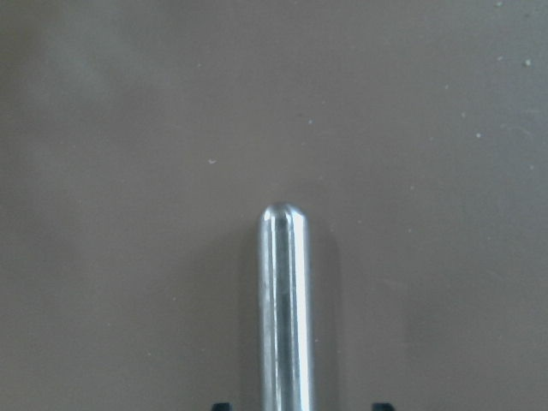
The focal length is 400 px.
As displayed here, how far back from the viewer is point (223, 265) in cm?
19.0

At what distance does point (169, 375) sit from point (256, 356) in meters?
0.043

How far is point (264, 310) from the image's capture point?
0.185 m

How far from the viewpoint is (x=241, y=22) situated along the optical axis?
200 mm

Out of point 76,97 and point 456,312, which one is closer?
point 456,312

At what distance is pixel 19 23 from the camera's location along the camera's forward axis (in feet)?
0.687

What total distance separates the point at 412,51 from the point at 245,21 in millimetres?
83

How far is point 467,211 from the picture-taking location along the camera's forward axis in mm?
185

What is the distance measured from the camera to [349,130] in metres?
0.192

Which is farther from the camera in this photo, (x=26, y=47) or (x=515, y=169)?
(x=26, y=47)

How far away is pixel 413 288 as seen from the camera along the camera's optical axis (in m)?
0.184

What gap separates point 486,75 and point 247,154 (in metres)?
0.120

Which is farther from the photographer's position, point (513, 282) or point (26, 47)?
point (26, 47)

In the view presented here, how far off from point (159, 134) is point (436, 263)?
14.7cm

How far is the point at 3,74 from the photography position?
20.8 cm

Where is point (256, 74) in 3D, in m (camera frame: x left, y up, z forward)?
(0.009, 0.066, 0.197)

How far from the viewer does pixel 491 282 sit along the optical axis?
18.2 cm

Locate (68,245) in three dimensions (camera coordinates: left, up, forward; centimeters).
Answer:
(10.2, -1.9, 19.8)

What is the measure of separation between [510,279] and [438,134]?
0.243 ft

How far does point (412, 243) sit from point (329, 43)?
105mm

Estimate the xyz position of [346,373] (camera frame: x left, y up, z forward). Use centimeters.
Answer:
(-3.3, -7.6, 18.3)
